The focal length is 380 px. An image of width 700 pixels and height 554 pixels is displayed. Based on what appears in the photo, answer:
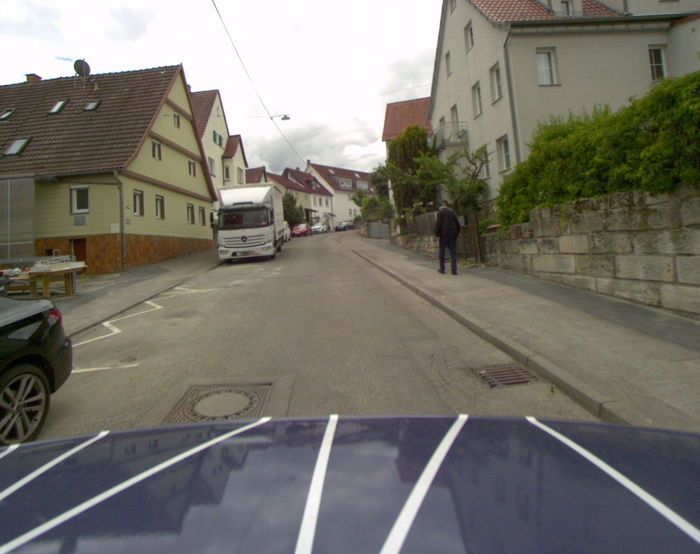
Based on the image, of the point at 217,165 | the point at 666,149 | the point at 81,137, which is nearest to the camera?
the point at 666,149

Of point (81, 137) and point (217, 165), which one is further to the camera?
point (217, 165)

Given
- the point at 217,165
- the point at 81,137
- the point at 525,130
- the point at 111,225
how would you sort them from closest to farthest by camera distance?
the point at 525,130 < the point at 111,225 < the point at 81,137 < the point at 217,165

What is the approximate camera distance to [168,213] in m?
18.9

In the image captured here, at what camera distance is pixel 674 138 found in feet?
13.8

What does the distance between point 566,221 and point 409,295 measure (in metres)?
3.33

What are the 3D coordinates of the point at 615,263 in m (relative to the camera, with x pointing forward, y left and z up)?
(5.52, -3.69, 0.22)

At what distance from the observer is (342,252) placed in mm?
20005

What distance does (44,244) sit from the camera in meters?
15.1

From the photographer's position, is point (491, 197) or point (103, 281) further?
point (491, 197)

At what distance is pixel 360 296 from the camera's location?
8.65m

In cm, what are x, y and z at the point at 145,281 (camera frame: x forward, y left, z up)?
(1278, 693, -13)

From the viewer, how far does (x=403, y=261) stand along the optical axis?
13.5m

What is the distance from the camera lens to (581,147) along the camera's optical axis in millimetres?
5812

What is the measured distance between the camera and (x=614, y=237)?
5.46 m

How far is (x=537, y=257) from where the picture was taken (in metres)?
7.40

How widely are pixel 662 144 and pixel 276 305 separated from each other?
21.9 feet

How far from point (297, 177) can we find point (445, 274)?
5128cm

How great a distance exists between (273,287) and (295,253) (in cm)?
995

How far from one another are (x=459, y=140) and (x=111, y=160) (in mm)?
15098

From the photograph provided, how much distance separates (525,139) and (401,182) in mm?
4874

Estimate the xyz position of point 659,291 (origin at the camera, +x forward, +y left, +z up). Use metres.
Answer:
(4.94, -3.80, -0.15)

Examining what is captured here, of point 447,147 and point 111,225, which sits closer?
point 111,225
